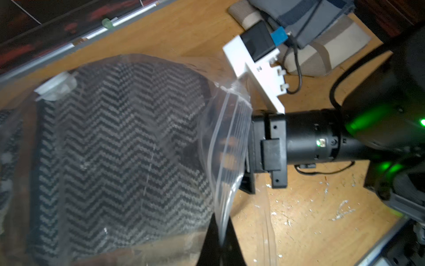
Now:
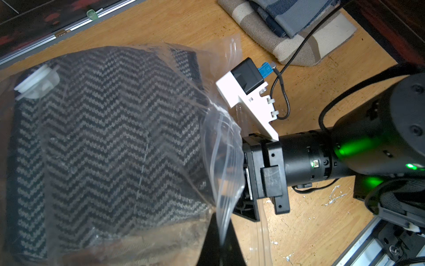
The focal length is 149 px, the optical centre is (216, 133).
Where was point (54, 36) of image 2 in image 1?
[72, 45]
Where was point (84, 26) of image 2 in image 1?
[99, 35]
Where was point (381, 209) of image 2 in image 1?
moved
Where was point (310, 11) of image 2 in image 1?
[322, 21]
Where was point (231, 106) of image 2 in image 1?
moved
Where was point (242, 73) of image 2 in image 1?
moved
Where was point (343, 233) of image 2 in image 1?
[350, 250]
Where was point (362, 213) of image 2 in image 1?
[371, 230]
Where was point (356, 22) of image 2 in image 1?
[371, 31]
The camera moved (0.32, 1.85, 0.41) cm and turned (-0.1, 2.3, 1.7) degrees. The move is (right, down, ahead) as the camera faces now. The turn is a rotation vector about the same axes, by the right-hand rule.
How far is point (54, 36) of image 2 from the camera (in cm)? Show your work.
In image 1: (72, 45)
Lens distortion: small, but non-square pixels can throw off triangulation
Estimated depth: about 35.8 cm
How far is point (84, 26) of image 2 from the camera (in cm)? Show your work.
In image 1: (99, 35)
Lens distortion: small, but non-square pixels can throw off triangulation
Estimated depth: about 36.5 cm
